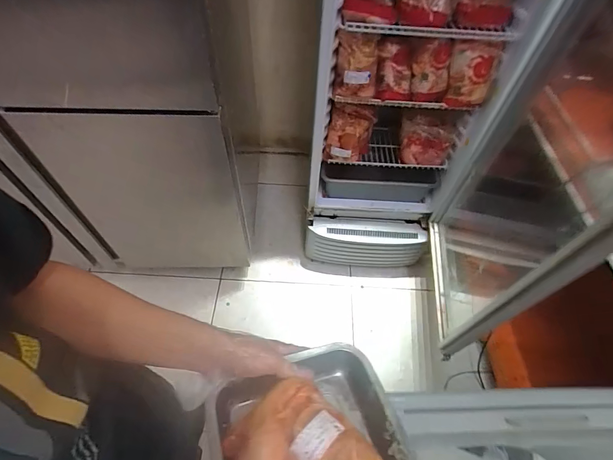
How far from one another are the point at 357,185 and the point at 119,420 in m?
1.10

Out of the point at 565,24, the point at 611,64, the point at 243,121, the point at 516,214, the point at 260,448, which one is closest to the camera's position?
the point at 260,448

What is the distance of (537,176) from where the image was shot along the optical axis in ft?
3.70

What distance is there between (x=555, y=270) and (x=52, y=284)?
77.5 centimetres

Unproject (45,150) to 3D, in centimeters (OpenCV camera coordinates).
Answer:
(-83.6, -25.5, 107.0)

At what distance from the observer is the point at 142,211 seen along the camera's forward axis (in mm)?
1223

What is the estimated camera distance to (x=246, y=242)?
4.267ft

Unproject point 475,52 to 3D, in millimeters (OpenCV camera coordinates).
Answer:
(459, -481, 905)

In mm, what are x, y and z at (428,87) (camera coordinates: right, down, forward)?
(362, -423, 992)

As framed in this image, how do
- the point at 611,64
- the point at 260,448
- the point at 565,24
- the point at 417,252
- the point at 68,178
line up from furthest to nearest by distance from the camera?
the point at 417,252 → the point at 68,178 → the point at 611,64 → the point at 565,24 → the point at 260,448

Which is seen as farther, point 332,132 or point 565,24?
point 332,132

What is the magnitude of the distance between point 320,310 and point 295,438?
120.5cm

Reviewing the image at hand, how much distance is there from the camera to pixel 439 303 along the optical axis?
115.5 cm

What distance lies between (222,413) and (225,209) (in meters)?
0.89

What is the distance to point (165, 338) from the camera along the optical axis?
1.257ft

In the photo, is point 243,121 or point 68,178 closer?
point 68,178

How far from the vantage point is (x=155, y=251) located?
4.266ft

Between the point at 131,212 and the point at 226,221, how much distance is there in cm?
34.2

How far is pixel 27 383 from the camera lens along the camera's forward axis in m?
0.23

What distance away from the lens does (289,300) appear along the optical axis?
60.85 inches

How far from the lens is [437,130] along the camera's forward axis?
1.14 meters

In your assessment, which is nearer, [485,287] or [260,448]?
[260,448]

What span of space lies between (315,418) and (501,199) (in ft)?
3.87
